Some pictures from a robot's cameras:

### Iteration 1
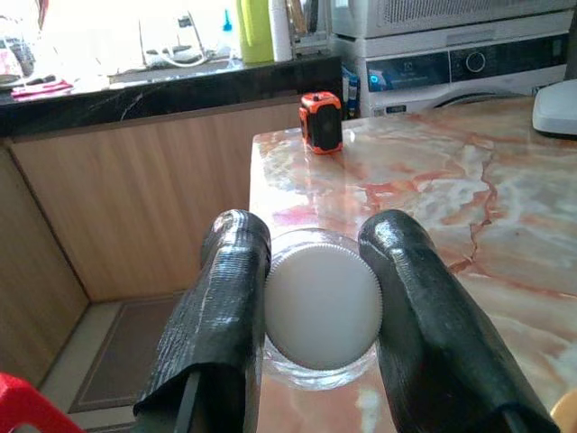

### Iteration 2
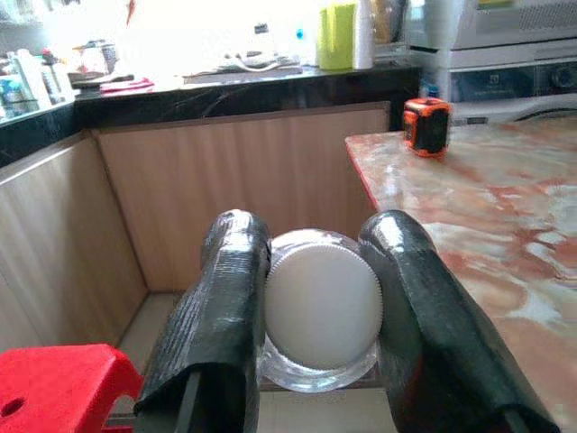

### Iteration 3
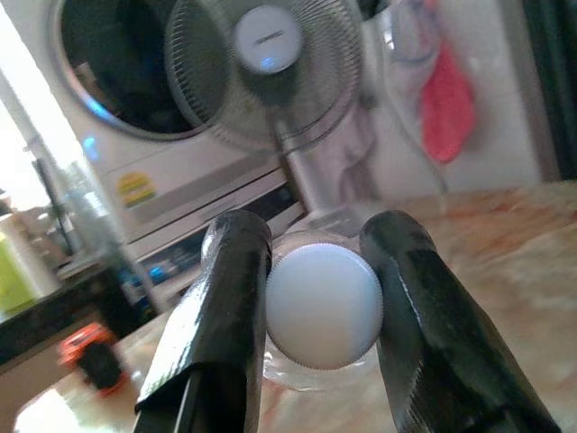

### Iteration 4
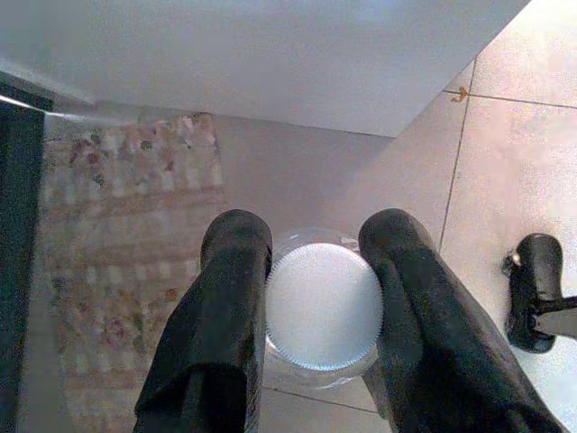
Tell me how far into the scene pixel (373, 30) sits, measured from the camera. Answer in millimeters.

227

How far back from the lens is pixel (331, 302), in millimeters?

82

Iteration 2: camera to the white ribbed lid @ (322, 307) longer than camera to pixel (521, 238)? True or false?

false

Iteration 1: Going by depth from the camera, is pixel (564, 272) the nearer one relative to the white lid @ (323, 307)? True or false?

false

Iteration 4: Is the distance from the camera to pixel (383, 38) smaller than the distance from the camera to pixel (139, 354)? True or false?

true

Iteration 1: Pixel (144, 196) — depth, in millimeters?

1208

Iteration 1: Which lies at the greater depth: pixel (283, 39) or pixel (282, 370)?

pixel (283, 39)

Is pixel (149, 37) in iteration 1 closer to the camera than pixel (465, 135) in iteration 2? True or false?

false

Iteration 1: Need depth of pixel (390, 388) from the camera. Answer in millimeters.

79

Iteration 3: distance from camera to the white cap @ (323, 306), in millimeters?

78

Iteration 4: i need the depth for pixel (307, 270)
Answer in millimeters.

83

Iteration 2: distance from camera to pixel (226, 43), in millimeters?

1463

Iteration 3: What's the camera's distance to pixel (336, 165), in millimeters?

1098

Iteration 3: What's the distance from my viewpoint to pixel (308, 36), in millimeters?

637

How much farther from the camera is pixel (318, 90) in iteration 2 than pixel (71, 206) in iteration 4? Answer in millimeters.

382

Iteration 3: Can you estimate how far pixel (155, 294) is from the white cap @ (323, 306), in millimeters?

1003

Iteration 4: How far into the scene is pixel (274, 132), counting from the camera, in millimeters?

643

